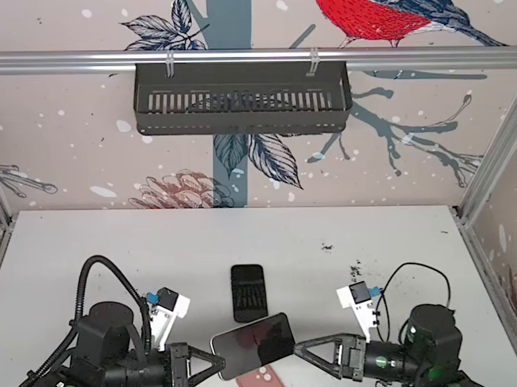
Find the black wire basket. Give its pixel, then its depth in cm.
(171, 96), 95.8 cm
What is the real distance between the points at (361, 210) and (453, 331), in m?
0.641
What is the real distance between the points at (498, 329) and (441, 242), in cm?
24.9
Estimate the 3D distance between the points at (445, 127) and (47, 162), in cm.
92.3
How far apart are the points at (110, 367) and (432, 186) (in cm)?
96.4
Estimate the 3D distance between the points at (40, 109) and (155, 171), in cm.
29.1
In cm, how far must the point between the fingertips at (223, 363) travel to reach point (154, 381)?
12.0
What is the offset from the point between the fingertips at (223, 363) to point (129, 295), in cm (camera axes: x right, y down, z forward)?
-13.8, -10.6, -2.3
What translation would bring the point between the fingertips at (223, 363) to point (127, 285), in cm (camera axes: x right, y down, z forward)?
-14.0, -12.1, -2.5
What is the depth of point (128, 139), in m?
1.118
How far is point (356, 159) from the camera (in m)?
1.168
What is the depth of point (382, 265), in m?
1.133
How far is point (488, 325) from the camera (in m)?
1.037
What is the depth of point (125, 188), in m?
1.222
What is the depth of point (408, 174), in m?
1.197
